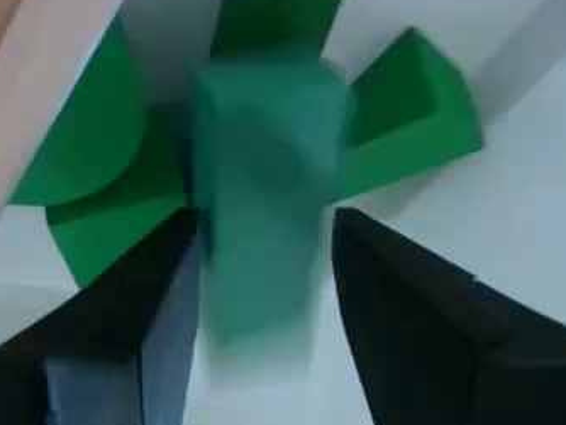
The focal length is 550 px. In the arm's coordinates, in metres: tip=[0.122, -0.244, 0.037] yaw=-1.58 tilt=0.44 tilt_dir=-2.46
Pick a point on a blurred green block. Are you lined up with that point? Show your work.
Blurred green block: pixel (260, 197)
Where the gripper would land: (263, 234)
Error right in the image: about -0.002 m
Error up in the image: about 0.013 m
Image right, in the arm's axes = (cos(yaw), sin(yaw)) = (cos(-1.58), sin(-1.58)) = (-0.009, -1.000)
Image up, in the arm's axes = (-sin(yaw), cos(yaw)) = (1.000, -0.009)
Move = error right * image right + error up * image up = -0.002 * (-0.009, -1.000) + 0.013 * (1.000, -0.009) = (0.013, 0.002) m
New position = tip + move = (0.122, -0.244) + (0.013, 0.002) = (0.135, -0.242) m
Length of the move = sqrt(0.013^2 + 0.002^2) = 0.013 m
Lined up (within 0.02 m)? 0.013 < 0.02, so yes
